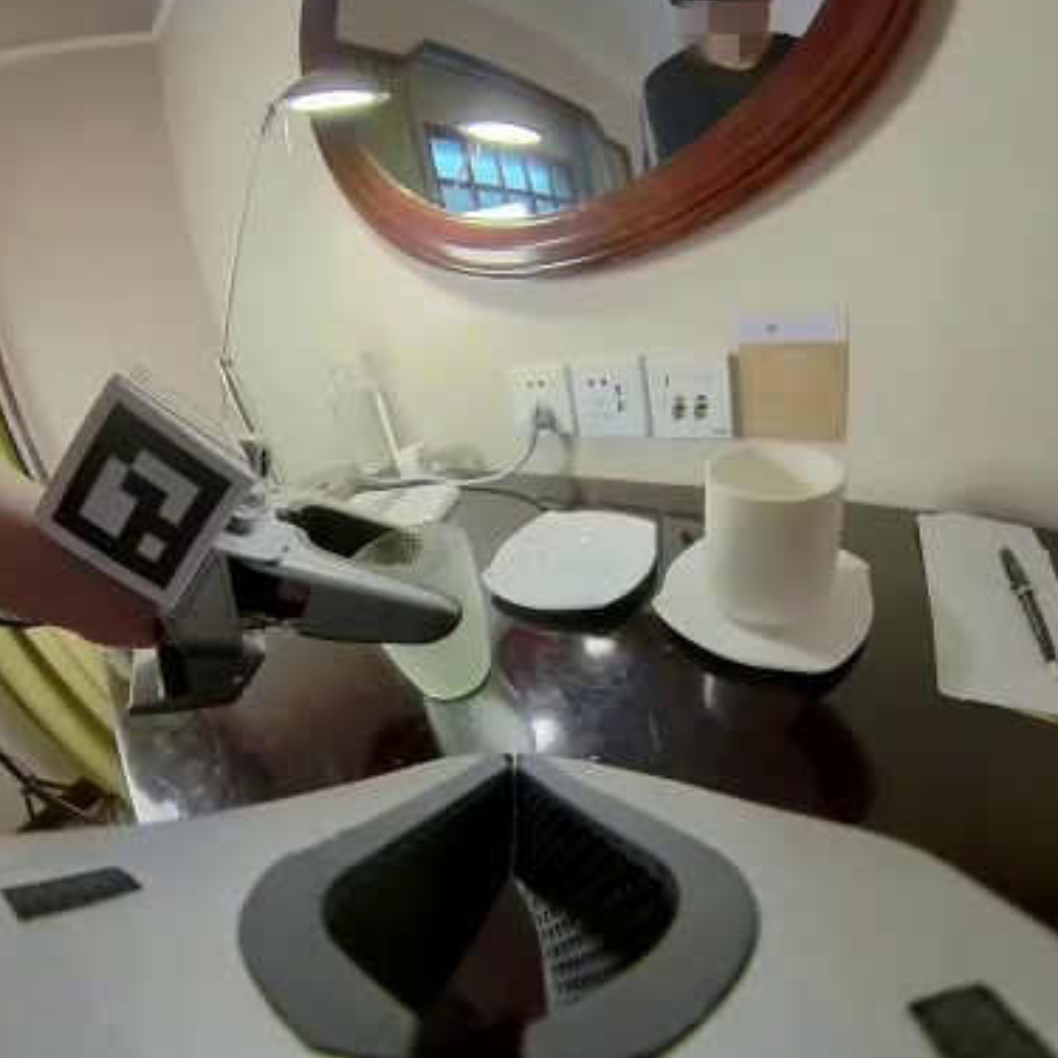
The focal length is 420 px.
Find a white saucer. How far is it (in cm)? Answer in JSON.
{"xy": [565, 560], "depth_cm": 36.3}
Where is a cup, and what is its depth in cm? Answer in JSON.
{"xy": [805, 506], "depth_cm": 19.4}
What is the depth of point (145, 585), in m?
0.130
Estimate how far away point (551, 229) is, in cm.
38.4
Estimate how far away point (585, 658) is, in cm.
27.2
